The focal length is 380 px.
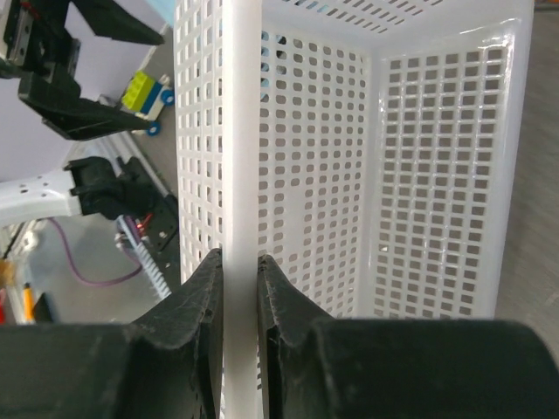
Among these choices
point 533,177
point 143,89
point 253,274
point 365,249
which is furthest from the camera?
point 143,89

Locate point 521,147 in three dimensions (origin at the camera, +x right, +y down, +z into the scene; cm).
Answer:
(23.5, -6.1, 38.5)

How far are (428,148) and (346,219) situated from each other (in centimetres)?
8.5

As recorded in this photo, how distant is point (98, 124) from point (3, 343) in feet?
1.22

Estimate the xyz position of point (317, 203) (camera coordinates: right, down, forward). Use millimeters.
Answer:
(27, -4, 280)

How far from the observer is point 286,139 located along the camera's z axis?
247mm

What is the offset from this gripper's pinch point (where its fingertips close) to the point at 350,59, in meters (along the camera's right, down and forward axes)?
(0.067, -0.130, 0.134)

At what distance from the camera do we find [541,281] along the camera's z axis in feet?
1.19

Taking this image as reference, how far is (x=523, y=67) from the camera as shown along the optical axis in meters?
0.28

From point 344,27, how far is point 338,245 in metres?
0.16

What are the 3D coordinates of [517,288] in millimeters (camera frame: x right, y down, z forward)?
(224, 75, 372)

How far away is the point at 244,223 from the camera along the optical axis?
118 millimetres

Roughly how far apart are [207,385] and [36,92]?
0.30 m

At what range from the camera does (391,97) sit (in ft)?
1.01

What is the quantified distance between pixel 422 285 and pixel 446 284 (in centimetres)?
1.9

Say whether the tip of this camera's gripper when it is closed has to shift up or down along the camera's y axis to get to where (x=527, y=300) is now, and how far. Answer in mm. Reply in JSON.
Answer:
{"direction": "down", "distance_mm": 65}

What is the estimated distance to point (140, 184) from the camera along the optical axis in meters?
0.65

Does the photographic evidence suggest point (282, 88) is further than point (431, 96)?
No

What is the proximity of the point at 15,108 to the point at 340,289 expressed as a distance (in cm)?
74.8

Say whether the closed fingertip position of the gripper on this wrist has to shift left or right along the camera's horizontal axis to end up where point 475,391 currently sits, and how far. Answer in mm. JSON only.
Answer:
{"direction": "right", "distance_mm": 31}

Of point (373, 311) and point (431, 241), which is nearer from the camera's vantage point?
point (431, 241)

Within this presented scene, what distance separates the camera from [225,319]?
0.12m

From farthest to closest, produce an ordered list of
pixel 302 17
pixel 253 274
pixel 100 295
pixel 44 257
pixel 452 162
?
pixel 44 257, pixel 100 295, pixel 452 162, pixel 302 17, pixel 253 274

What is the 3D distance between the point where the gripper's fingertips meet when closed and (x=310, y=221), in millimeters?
134

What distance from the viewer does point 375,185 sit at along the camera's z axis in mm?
321

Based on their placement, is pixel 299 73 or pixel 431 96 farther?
pixel 431 96

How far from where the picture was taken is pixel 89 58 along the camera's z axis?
73.9 centimetres
